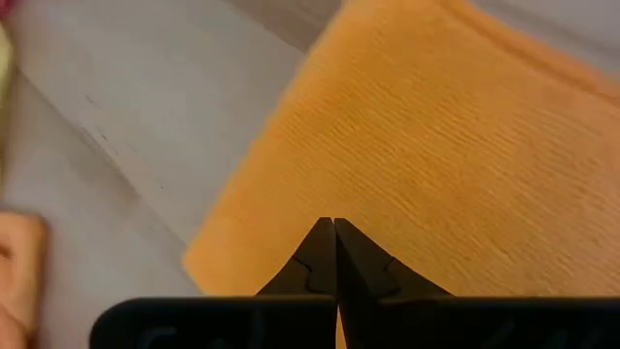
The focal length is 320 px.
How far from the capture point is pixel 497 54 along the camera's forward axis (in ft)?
0.376

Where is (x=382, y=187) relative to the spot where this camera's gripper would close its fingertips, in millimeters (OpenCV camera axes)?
(19, -14, 17)

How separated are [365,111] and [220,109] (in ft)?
0.244

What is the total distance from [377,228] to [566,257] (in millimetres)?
64

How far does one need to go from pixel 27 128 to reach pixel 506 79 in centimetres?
28.3

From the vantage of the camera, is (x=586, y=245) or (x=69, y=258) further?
(x=69, y=258)

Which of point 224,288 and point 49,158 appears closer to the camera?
point 224,288

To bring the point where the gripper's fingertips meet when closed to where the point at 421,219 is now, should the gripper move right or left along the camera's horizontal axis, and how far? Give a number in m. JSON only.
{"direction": "right", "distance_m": 0.033}

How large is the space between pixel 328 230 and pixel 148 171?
12.5 centimetres

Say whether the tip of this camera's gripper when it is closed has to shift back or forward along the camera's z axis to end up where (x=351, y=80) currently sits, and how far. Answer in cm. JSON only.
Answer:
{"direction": "forward", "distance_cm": 2.2}

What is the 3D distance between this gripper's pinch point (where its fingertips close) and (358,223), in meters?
0.022

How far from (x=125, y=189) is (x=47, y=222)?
0.237 feet

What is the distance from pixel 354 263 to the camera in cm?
7.4

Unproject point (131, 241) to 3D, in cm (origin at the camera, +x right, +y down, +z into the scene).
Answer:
(-10.1, 3.7, 17.7)

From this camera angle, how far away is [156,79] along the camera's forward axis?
6.87 inches

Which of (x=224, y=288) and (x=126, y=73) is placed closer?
(x=224, y=288)

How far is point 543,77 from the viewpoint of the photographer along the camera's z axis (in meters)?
0.110

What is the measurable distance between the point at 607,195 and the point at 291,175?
4.45 inches

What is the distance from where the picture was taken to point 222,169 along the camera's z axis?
157 mm

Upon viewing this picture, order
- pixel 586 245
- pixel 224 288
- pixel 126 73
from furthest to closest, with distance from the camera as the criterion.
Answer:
pixel 126 73
pixel 224 288
pixel 586 245

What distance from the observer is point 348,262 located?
0.078m

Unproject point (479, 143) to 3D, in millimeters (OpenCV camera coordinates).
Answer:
(63, -12, 115)

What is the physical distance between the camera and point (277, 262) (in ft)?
0.459

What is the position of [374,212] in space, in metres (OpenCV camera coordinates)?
(0.026, 0.015, 0.127)

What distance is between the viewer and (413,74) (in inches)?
4.85

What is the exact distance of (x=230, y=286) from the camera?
0.482 ft

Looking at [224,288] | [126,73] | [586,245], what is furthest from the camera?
[126,73]
